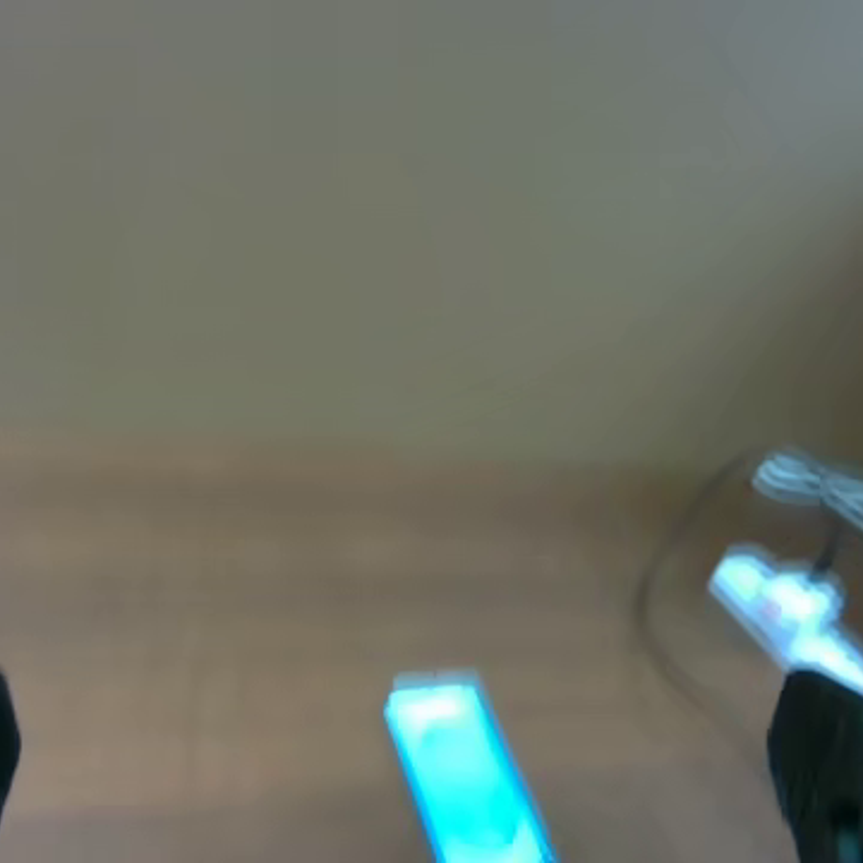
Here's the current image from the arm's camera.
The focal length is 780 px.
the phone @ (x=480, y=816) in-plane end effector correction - right by 49 mm; down by 339 mm
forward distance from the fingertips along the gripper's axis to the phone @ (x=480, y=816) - 245 mm
